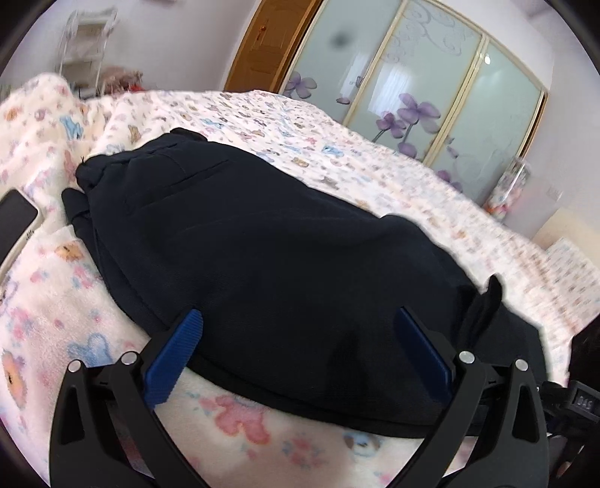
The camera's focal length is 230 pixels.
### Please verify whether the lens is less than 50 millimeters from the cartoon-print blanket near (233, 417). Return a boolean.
false

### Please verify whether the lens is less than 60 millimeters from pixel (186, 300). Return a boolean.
false

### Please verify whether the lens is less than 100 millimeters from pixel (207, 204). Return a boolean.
false

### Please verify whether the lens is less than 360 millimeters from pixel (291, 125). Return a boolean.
false

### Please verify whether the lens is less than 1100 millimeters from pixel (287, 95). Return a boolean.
false

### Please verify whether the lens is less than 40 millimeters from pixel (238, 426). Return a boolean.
false

